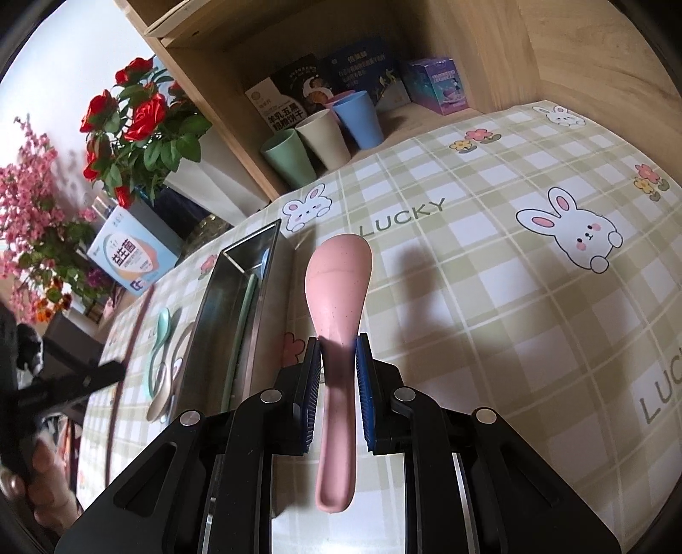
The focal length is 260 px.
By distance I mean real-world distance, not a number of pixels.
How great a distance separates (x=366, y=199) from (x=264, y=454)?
0.29 metres

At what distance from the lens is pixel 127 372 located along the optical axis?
35.9 cm

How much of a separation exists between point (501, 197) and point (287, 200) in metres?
0.31

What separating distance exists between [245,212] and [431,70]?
0.45 meters

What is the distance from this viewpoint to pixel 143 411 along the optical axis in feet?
0.87

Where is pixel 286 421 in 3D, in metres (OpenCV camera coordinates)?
(-0.015, 0.043, 0.072)

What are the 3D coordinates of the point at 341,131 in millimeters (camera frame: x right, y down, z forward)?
(9, -286, 440)

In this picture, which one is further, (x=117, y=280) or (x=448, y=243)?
(x=117, y=280)

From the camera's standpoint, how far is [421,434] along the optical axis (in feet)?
0.20

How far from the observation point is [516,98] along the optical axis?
0.29 metres

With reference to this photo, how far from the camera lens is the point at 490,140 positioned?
0.864 ft

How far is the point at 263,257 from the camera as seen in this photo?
29.1 cm

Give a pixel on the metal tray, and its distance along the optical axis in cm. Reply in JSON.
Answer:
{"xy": [212, 315], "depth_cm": 25.7}

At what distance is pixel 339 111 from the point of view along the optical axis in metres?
0.39

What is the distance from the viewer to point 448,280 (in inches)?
7.17

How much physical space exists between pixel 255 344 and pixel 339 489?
11.9cm

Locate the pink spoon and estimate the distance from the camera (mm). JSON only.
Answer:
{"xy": [338, 293], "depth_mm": 125}

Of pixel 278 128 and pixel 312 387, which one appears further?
pixel 278 128

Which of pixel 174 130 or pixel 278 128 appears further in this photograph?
pixel 278 128
